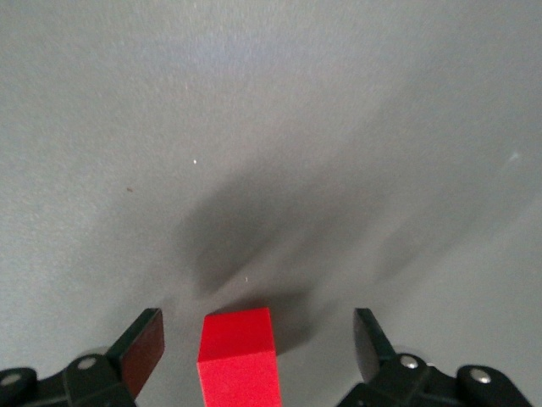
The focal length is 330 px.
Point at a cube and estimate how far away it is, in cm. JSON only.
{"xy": [239, 357], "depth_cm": 13.8}
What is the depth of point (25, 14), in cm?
13.5
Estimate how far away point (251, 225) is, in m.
0.168
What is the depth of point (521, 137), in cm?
17.1
